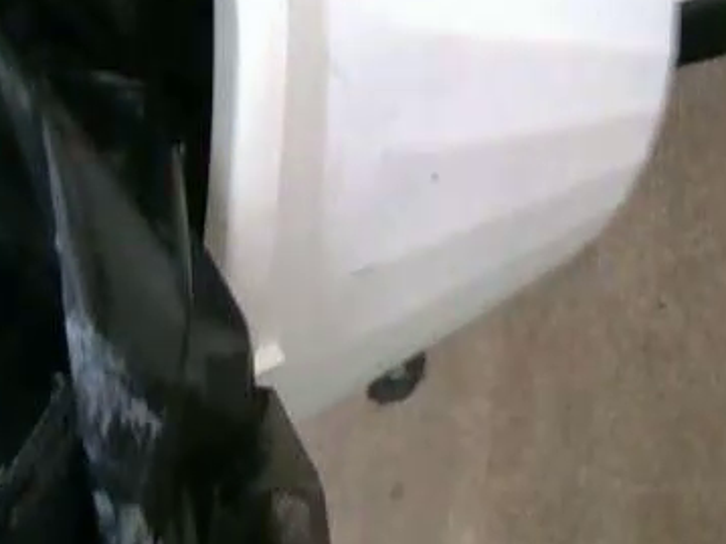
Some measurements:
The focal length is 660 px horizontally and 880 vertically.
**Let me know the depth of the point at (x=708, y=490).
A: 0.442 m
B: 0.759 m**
A

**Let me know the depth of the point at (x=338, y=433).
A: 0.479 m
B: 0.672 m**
B

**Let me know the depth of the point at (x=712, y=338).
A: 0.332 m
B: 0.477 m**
B

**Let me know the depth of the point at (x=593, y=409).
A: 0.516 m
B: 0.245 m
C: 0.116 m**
A

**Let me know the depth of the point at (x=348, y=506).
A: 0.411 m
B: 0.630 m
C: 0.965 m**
B

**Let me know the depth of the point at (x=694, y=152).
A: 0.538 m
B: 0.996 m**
A

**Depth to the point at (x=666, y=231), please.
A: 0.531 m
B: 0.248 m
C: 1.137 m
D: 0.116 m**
A

